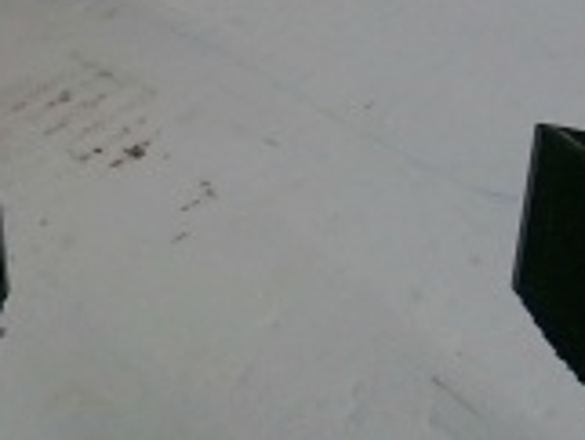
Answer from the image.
Q: Estimate the real-world distance between pixel (118, 343) and pixel (448, 365). Round it. Reply in plain English.
A: The distance is about 9 centimeters.
Q: How distant is the stained white sheet at (288, 110) from pixel (390, 285)? Round it. Reply in plain English.
A: It comes to 8 centimeters.
Q: Estimate how far pixel (63, 365) lies from pixel (23, 81) in the physical scene. Round it. Reply in plain English.
A: ~14 centimeters
Q: I'd like to know how much farther pixel (23, 81) is than pixel (63, 365) from where the camera is. Round it. Reply in plain English.
A: I'd say 9 centimeters.
Q: distance camera the stained white sheet at (288, 110)
Round it. Reply in plain English.
A: The camera is 28 centimeters from the stained white sheet at (288, 110).
Q: Where along the depth axis is pixel (118, 343), counting from the camera? Round it. Reply in plain English.
A: 21 centimeters, roughly.
Q: What's the range from the camera to pixel (81, 314)? Round it. Reply in plain English.
A: Estimated at 22 centimeters.
